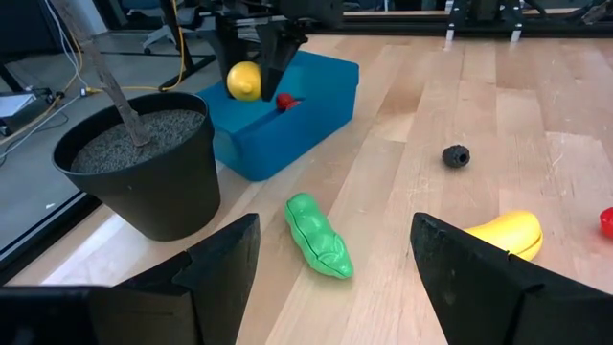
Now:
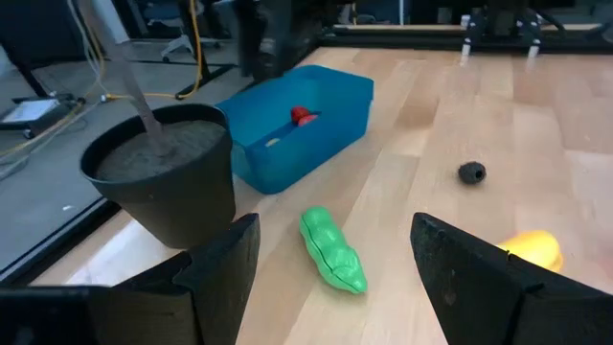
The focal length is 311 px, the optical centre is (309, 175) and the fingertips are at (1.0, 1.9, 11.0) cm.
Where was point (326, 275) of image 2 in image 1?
[311, 261]
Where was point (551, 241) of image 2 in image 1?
[532, 220]
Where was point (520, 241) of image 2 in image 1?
[503, 222]
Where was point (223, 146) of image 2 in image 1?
[204, 134]
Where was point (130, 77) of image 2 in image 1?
[102, 65]
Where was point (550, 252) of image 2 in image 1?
[532, 232]
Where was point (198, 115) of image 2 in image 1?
[177, 104]
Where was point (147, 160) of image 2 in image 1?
[125, 151]
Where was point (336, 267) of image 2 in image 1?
[322, 253]
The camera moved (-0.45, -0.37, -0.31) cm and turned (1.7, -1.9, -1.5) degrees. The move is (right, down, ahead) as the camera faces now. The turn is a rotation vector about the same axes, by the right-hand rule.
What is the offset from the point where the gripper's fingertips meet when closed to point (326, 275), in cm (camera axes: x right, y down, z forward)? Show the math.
Same point in image 1: (311, 261)
Lens distortion: small
Without the rotation = (311, 261) rotated by (-1.7, 1.9, 1.5) degrees = (319, 271)
Parallax in x = 319 − 326 = -7 px, too small to triangulate
Depth ≈ 23.1 cm
Right of the camera = (x − centre x) × depth / focal length = (326 − 309) × 23.1 / 311 = 1.3 cm
Down from the camera = (y − centre y) × depth / focal length = (275 − 175) × 23.1 / 311 = 7.4 cm
From the fingertips = (right, down, depth) − fingertips = (1.3, 7.4, 23.1) − (1.0, 1.9, 11.0) = (0.3, 5.5, 12.1) cm
Between the fingers? no
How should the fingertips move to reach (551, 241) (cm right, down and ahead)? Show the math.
Same point in image 1: (532, 220)
Lens distortion: small
Without the rotation = (532, 220) rotated by (-1.7, 1.9, 1.5) degrees = (548, 237)
Parallax in y = 237 − 241 = -4 px, too small to triangulate
Depth ≈ 21.7 cm
Right of the camera ≈ 17.1 cm
Down from the camera ≈ 4.6 cm
From the fingertips = (right, down, depth) − fingertips = (17.1, 4.6, 21.7) − (1.0, 1.9, 11.0) = (16.1, 2.7, 10.7) cm
Between the fingers? no
